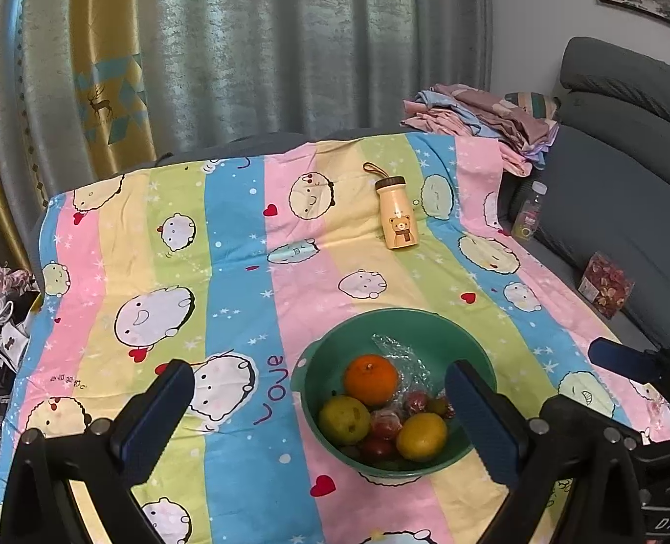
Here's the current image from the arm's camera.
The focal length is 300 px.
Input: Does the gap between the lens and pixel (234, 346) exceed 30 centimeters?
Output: yes
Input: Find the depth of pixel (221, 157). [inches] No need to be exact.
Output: 22 inches
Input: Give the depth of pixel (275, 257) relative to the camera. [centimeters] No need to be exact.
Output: 60 centimeters
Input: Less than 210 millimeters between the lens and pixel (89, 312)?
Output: no
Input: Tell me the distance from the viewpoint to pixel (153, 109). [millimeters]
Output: 722 millimeters
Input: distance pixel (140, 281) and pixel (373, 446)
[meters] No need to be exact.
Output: 0.54 meters
